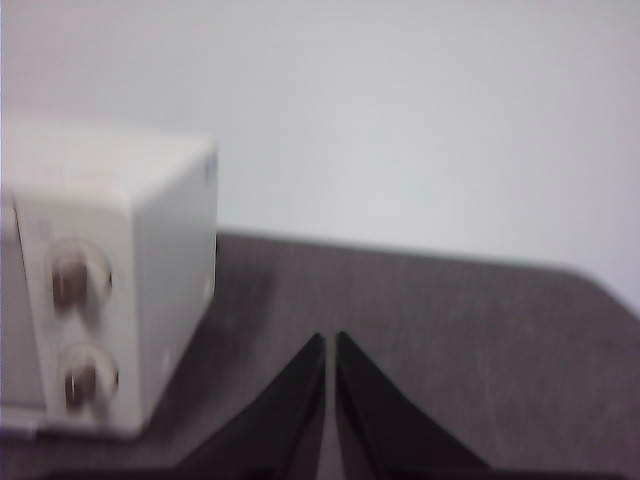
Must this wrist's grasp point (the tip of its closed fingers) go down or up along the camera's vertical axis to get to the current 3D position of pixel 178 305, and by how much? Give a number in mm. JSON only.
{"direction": "down", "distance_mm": 23}

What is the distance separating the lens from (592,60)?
645 millimetres

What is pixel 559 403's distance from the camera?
1.475 feet

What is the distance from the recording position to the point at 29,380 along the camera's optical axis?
0.295m

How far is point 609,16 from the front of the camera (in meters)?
0.625

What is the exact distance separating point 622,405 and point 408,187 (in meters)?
0.403

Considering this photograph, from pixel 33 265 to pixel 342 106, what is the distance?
1.655 feet

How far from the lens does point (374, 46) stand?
0.644 m

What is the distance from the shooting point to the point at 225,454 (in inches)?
2.70

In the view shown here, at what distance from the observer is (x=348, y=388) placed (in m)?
0.089

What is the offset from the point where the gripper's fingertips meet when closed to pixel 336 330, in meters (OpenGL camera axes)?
(0.009, -0.076, -0.393)

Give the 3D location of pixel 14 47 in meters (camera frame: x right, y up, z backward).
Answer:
(-0.450, 0.275, -0.645)

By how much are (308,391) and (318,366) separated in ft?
0.041

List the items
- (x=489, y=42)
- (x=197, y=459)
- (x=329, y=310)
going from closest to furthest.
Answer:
(x=197, y=459) < (x=329, y=310) < (x=489, y=42)

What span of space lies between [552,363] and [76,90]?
0.738 meters

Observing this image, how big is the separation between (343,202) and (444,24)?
29.5 cm

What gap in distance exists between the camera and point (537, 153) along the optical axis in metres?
0.694

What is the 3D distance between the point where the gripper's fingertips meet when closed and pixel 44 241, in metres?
0.208

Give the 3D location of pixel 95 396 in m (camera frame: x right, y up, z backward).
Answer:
(-0.149, -0.101, -0.291)

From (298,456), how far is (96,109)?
2.394ft

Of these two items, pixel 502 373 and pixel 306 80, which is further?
pixel 306 80

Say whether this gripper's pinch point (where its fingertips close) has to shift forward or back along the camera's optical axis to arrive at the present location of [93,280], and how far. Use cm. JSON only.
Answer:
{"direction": "forward", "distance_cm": 13.6}

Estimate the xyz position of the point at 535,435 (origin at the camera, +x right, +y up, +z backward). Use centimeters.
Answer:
(18.5, -17.5, -40.3)

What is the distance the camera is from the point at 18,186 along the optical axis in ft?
0.801

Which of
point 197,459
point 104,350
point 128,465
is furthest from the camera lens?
point 128,465

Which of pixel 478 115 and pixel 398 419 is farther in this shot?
pixel 478 115

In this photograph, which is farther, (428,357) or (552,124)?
(552,124)
